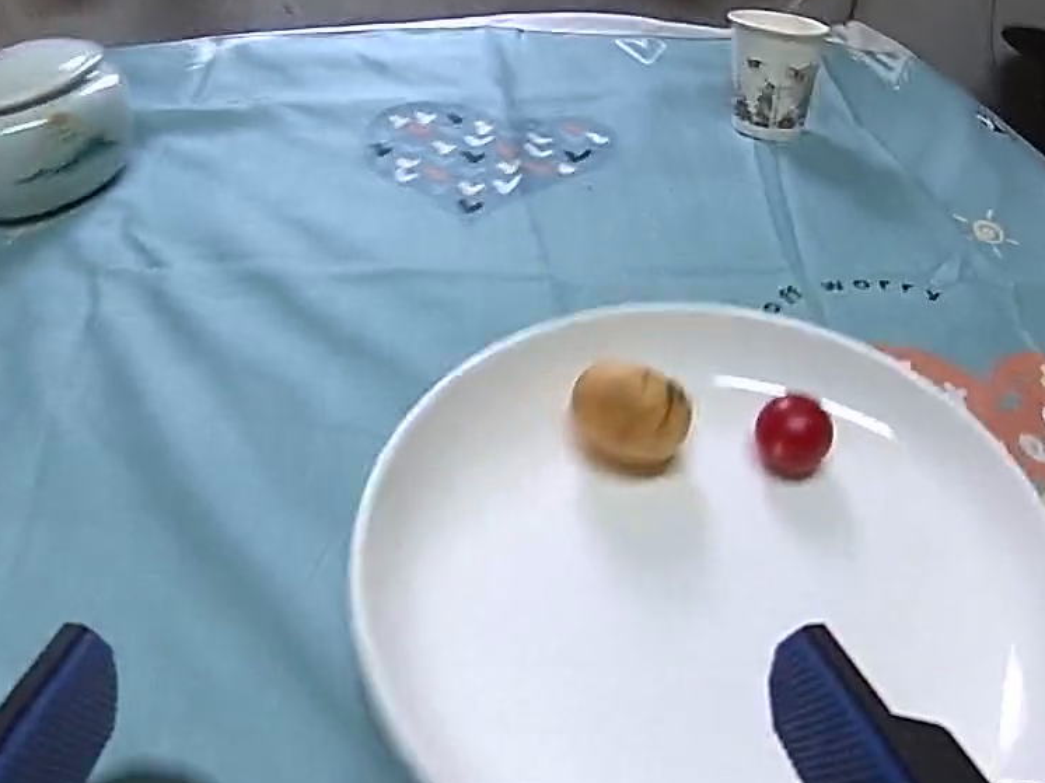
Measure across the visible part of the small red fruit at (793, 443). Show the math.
Actual span ≈ 3.4 cm
Edges: (793, 392), (793, 481)
Span in the image = 481 - 392 = 89 px
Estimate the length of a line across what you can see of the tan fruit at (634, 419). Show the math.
Actual span ≈ 4.5 cm
Edges: (570, 407), (690, 431)
Span in the image = √((690 - 570)² + (431 - 407)²) = 122 px
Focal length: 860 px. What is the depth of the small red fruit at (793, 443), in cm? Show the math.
Distance from the camera = focal length × actual span / span in the image = 860 × 3.4 / 89 = 32.9 cm
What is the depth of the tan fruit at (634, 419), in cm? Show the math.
Distance from the camera = focal length × actual span / span in the image = 860 × 4.5 / 122 = 31.7 cm
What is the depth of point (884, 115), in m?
0.592
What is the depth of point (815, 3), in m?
1.117
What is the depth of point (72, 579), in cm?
29.4
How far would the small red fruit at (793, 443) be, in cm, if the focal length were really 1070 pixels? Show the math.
Distance from the camera = focal length × actual span / span in the image = 1070 × 3.4 / 89 = 40.9 cm
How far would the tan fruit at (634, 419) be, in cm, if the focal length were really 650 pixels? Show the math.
Distance from the camera = focal length × actual span / span in the image = 650 × 4.5 / 122 = 24.0 cm
